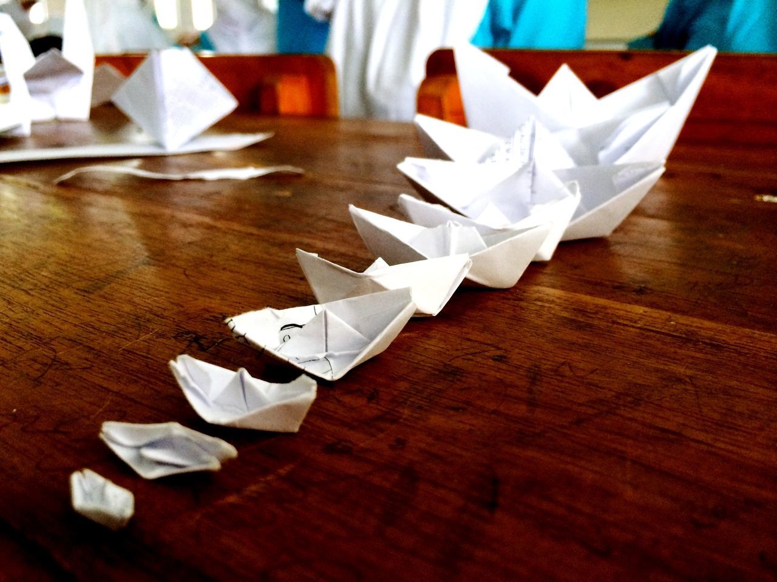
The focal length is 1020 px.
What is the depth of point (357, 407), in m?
0.41
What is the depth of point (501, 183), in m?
0.59
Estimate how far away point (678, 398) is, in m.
0.41
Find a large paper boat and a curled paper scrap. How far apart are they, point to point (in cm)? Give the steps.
Large paper boat: at (582, 113), depth: about 75.6 cm
Curled paper scrap: at (189, 174), depth: about 79.9 cm
Gap across the image: about 30.4 cm
Depth gap = 79.9 - 75.6 = 4.3 cm
Total distance = sqrt(gap across the image^2 + depth gap^2) = sqrt(30.4^2 + 4.3^2) = 30.7 cm
